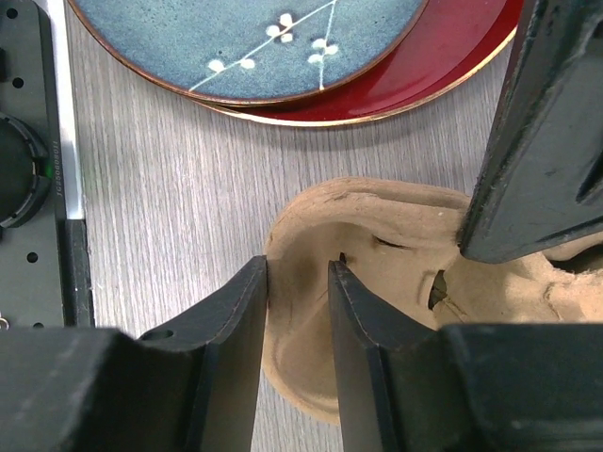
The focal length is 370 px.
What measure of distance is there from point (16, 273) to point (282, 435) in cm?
18.1

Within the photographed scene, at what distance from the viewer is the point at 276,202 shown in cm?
22.3

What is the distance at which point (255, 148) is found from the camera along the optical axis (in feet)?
0.733

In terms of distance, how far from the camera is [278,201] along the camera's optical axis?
0.223m

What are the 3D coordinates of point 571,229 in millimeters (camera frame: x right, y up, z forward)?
(74, -1, 101)

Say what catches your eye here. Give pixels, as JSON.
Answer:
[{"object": "pulp carrier", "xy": [376, 235]}]

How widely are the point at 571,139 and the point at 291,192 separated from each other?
157mm

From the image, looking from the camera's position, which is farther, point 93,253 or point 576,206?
point 93,253

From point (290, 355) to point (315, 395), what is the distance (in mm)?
20

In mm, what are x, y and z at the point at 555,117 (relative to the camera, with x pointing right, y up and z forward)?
(54, 23, 78)

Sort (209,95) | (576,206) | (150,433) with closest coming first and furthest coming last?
(150,433)
(576,206)
(209,95)

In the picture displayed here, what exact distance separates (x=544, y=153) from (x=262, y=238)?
0.161 metres

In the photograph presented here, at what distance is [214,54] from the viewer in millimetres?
201

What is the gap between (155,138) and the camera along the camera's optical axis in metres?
0.221

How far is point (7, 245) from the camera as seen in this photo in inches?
8.19

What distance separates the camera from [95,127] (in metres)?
0.220

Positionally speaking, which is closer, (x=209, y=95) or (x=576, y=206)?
(x=576, y=206)

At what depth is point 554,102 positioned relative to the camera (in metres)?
0.075
